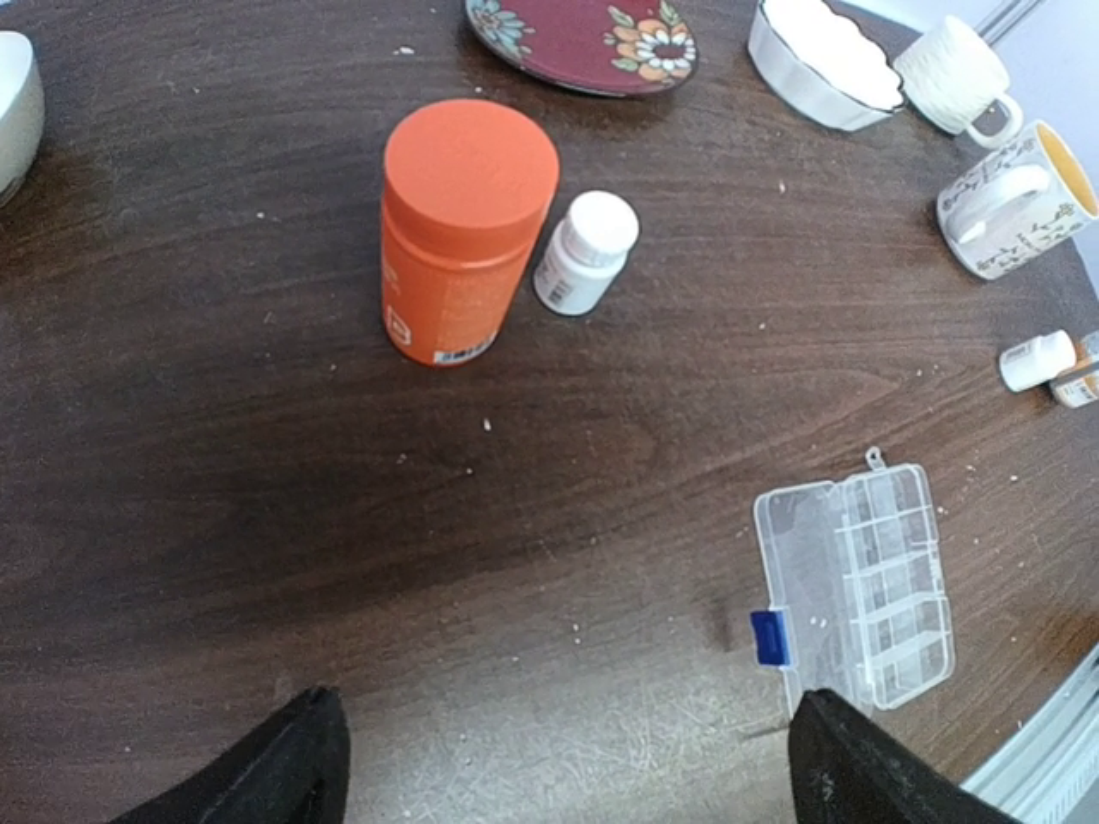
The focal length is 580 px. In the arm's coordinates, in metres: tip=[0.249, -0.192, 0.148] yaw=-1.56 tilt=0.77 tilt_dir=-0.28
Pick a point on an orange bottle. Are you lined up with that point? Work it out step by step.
Orange bottle: pixel (464, 224)
Spot straight below the gripper: (479, 658)
Offset right in the picture ≈ -0.023 m
Offset up in the picture ≈ 0.120 m
Picture right, in the arm's axes = (cos(yaw), sin(yaw)) = (cos(-1.56), sin(-1.56)) = (0.011, -1.000)
Picture up, in the arm's axes = (-sin(yaw), cos(yaw)) = (1.000, 0.011)
Move = offset right · picture right + offset up · picture up = -0.023 · (0.011, -1.000) + 0.120 · (1.000, 0.011) = (0.120, 0.024) m
Target = tip + move = (0.249, -0.192) + (0.120, 0.024) = (0.369, -0.168) m
Length of the move = √(0.120² + 0.024²) = 0.122 m
Lined up (within 0.02 m)? 0.122 ≥ 0.02, so no
